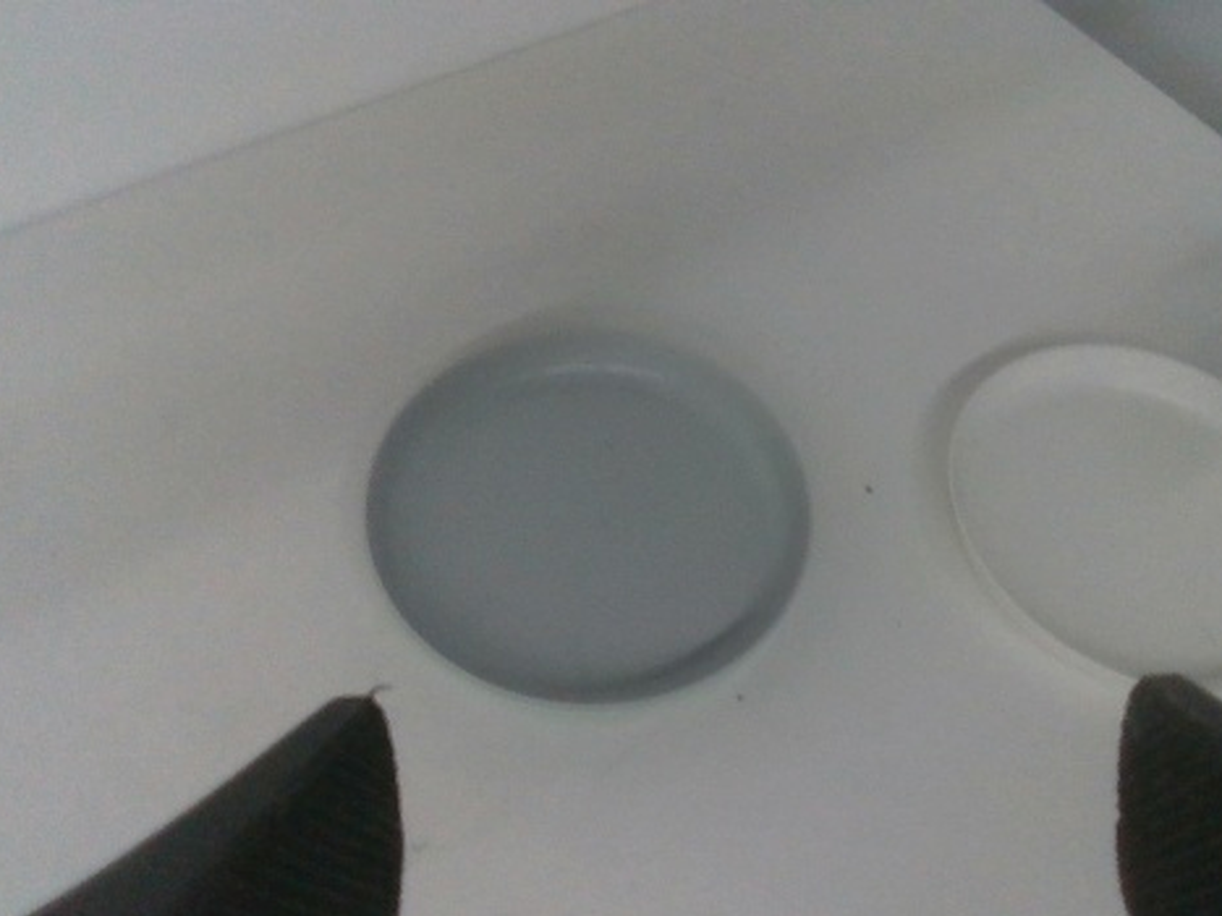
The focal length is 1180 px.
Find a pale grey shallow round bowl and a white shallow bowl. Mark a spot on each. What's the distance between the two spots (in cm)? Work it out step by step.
Pale grey shallow round bowl: pixel (590, 511), depth ≈ 53.3 cm
White shallow bowl: pixel (1142, 511), depth ≈ 57.4 cm
Difference across the image ≈ 26.2 cm
Depth difference = 57.4 − 53.3 = 4.1 cm
Total distance = √(difference across the image² + depth difference²) = √(26.2² + 4.1²) = 26.5 cm
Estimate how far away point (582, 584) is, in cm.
50.8
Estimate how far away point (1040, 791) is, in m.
0.483
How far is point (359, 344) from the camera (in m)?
0.578
